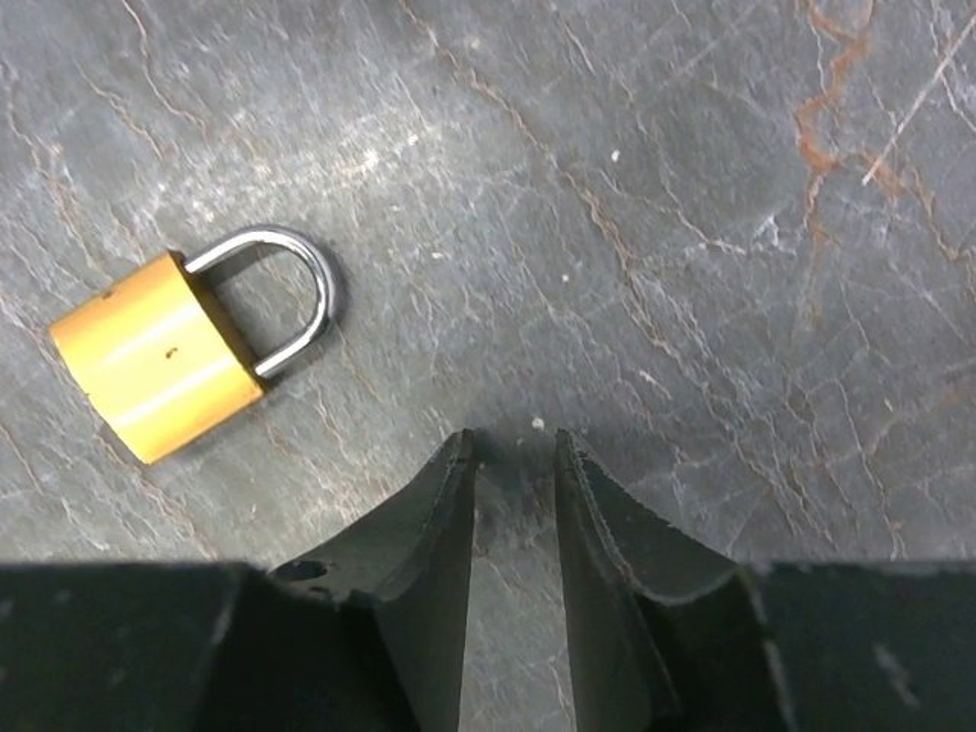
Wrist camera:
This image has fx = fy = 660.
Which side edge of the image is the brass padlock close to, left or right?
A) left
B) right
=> A
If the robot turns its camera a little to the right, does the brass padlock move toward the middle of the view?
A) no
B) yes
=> A
